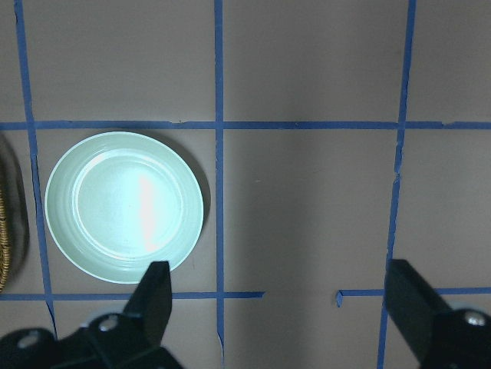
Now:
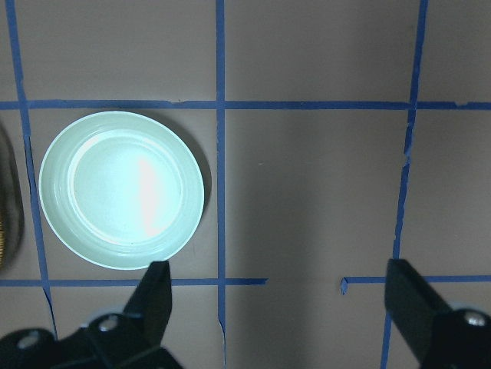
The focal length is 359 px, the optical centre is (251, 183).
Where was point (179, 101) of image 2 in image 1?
[180, 121]
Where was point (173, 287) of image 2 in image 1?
[173, 299]
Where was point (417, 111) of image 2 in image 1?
[406, 130]
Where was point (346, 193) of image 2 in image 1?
[340, 208]
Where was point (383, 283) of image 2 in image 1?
[377, 294]
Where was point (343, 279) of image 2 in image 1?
[338, 292]
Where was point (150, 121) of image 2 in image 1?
[152, 141]
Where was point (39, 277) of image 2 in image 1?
[43, 292]
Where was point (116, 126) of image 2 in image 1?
[119, 145]
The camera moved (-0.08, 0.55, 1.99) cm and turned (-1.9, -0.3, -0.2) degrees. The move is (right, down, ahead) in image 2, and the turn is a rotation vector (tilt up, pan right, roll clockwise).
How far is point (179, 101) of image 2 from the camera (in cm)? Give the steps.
In image 1: (180, 121)
Lens distortion: small
Without the rotation = (180, 121) rotated by (1.9, 0.3, 0.2) degrees = (182, 108)
Parallax in y = 108 - 101 = 7 px, too small to triangulate
Depth ≈ 43.4 cm
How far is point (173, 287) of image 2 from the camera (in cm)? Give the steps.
In image 1: (173, 299)
Lens distortion: small
Without the rotation = (173, 299) rotated by (1.9, 0.3, 0.2) degrees = (175, 286)
Parallax in x = 175 - 173 = 2 px, too small to triangulate
Depth ≈ 49.1 cm
